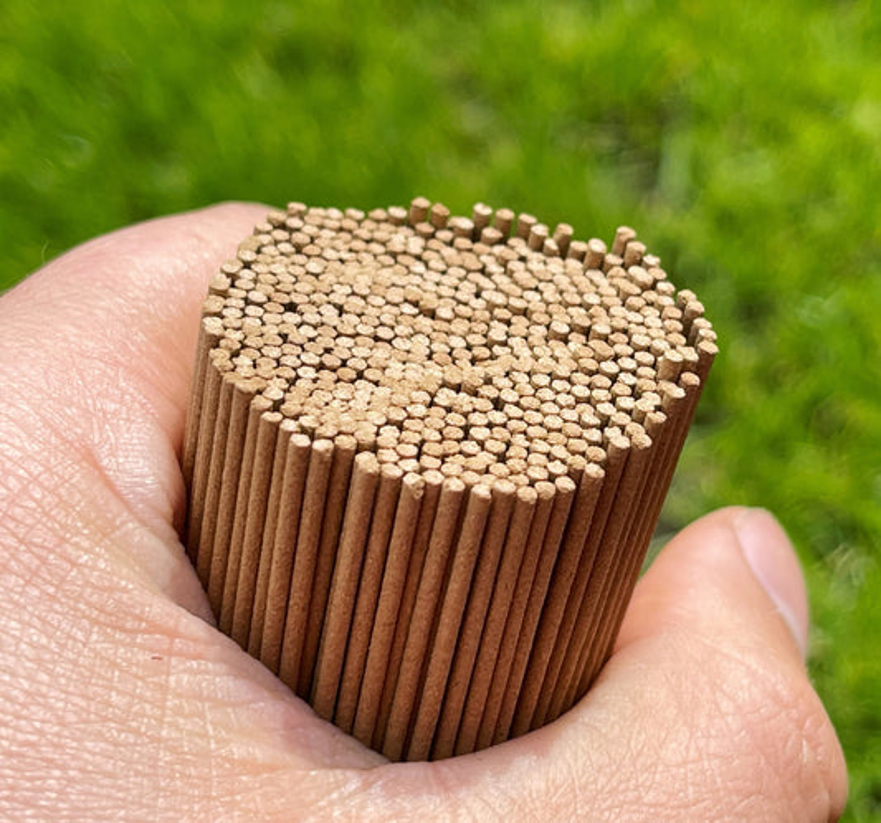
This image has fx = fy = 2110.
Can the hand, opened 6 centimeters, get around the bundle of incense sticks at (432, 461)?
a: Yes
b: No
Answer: a
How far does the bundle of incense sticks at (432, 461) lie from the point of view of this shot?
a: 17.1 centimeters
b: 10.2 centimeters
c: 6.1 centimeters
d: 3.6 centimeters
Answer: a
